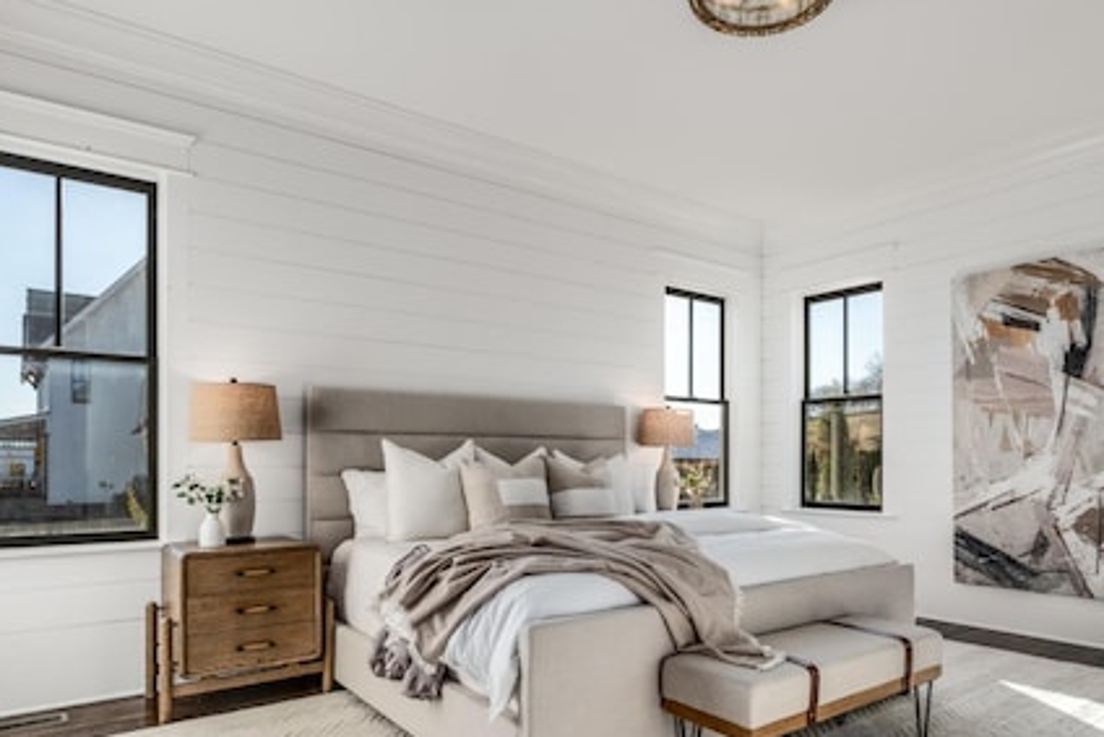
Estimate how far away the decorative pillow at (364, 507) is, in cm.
406.6
